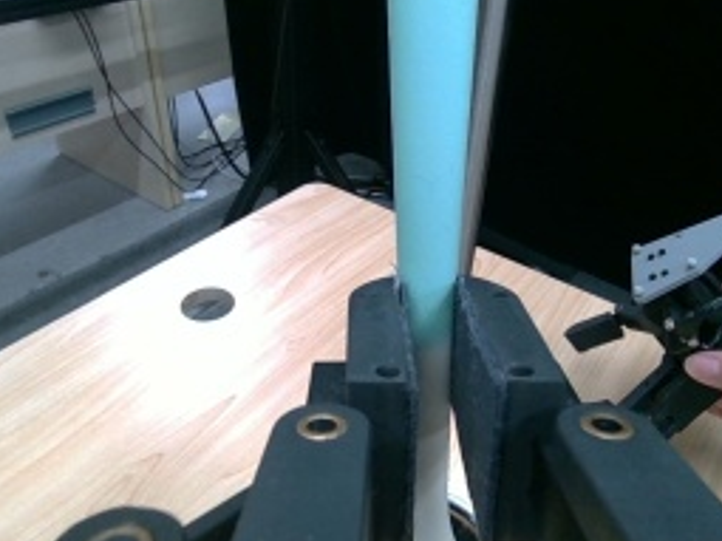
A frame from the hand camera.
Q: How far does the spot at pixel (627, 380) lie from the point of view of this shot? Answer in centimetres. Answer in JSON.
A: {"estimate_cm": 50.9}
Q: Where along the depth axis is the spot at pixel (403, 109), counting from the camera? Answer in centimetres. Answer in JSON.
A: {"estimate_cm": 8.4}
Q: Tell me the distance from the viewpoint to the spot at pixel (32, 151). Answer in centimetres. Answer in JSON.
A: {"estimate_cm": 212.2}
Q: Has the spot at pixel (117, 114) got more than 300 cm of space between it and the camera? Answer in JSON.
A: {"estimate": false}
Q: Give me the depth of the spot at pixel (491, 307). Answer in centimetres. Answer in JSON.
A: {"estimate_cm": 9.4}
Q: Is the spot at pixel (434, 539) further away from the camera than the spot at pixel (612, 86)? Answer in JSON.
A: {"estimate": false}
